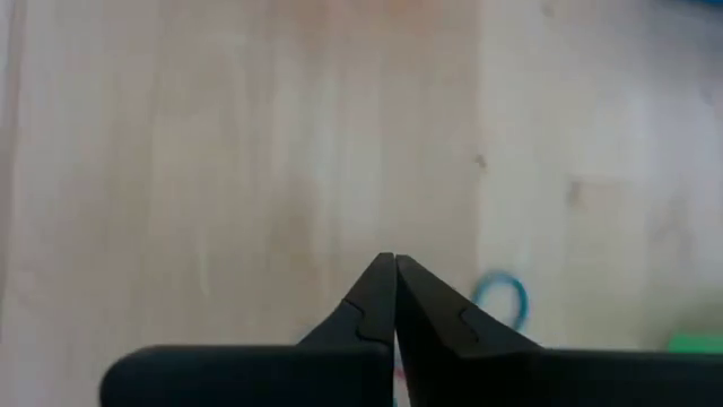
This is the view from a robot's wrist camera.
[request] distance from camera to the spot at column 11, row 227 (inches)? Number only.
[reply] 5.3
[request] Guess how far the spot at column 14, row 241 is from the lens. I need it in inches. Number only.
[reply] 5.3
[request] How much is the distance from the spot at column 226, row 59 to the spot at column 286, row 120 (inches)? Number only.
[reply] 1.4
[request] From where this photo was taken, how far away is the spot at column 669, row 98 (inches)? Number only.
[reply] 7.6
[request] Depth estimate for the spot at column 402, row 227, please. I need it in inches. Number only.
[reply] 6.4
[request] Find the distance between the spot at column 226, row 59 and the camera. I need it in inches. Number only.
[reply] 6.0
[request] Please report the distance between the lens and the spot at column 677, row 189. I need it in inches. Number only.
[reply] 7.5
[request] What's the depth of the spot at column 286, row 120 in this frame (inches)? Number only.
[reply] 6.1
